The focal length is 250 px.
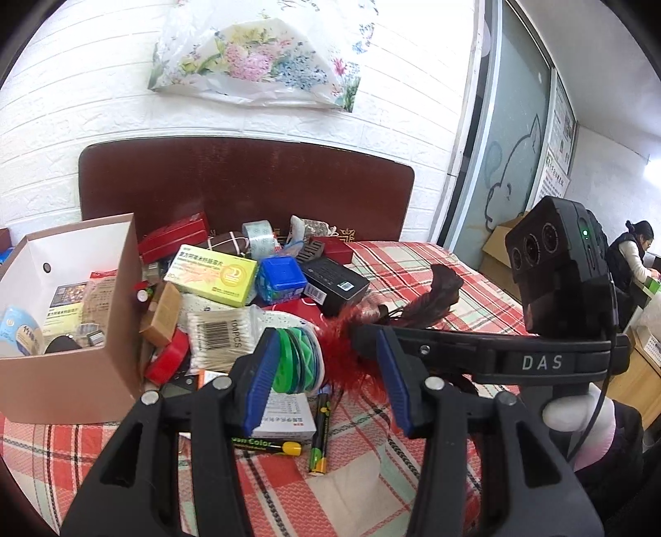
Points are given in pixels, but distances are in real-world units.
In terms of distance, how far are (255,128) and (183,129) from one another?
0.157m

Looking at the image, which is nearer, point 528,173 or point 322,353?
point 322,353

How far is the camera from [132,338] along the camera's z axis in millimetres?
212

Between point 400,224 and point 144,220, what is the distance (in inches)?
27.15

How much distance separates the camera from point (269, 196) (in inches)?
21.00

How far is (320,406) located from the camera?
0.800 feet

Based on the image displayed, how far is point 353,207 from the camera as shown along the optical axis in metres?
0.644

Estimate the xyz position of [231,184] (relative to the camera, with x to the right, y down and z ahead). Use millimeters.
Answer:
(-208, -179, 481)

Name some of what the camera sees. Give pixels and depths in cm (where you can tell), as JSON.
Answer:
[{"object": "blue box", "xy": [281, 277], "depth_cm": 33.6}, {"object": "white brick wall", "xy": [62, 95]}, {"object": "dark brown headboard", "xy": [248, 182], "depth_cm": 49.5}, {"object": "open cardboard box", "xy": [62, 384]}, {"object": "marker pen", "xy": [320, 434], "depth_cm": 21.3}, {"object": "black box", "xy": [334, 283], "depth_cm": 38.7}]

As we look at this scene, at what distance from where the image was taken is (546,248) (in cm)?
11.4

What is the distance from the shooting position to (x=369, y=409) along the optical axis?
26.1cm

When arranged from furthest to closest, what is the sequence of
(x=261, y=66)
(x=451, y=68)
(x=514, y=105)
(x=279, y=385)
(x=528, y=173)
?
(x=528, y=173) > (x=514, y=105) > (x=451, y=68) > (x=261, y=66) > (x=279, y=385)

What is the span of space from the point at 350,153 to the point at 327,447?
583mm

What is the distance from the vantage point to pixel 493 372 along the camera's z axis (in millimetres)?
79

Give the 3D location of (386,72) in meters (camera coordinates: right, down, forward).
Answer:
(0.149, -0.527, 0.510)

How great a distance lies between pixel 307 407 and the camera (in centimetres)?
23.4

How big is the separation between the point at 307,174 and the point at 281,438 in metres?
0.513

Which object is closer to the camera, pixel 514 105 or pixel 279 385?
pixel 279 385
